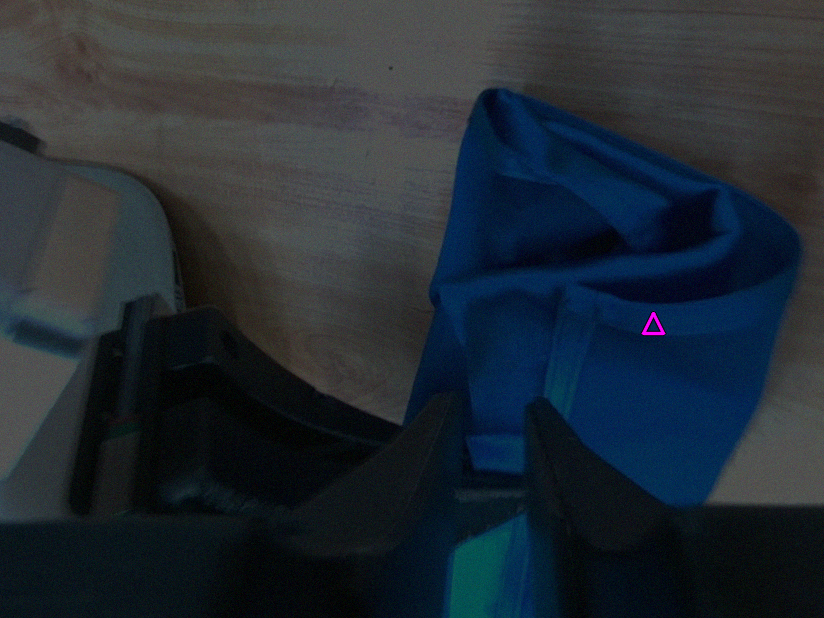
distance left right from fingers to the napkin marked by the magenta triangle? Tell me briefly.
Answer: From here, 0.042 meters right.
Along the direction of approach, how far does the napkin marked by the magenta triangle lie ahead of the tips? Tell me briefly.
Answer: 0.024 meters from the fingertips.
